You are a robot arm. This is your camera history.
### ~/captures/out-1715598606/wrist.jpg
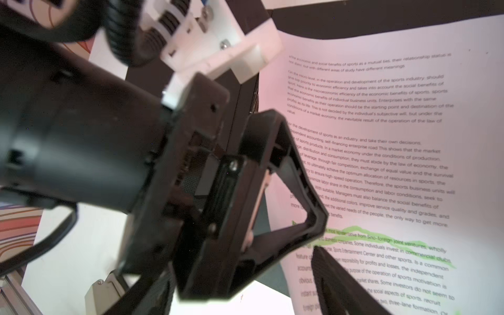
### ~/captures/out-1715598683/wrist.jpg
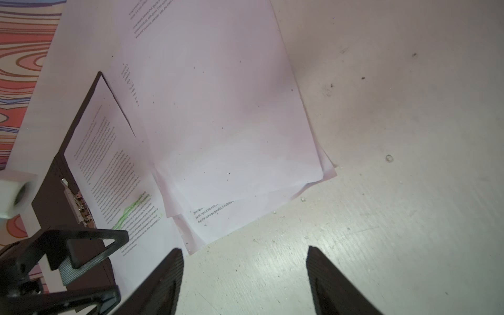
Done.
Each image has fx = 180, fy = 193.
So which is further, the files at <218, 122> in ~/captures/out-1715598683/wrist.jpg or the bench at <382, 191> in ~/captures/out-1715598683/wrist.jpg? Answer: files
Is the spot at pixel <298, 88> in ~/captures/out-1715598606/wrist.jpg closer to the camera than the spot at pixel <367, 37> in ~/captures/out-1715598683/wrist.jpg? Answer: No.
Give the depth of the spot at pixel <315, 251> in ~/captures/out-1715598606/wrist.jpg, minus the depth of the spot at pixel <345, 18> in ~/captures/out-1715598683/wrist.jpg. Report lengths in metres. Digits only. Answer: -0.054
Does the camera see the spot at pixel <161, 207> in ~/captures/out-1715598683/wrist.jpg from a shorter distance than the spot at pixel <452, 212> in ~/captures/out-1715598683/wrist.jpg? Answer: No.
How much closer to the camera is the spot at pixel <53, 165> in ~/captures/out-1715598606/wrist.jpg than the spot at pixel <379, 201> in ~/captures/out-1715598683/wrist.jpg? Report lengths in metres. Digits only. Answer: 0.089
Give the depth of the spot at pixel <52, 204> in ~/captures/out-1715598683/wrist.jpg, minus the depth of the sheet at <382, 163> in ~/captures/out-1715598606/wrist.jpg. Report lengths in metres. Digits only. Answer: 0.276
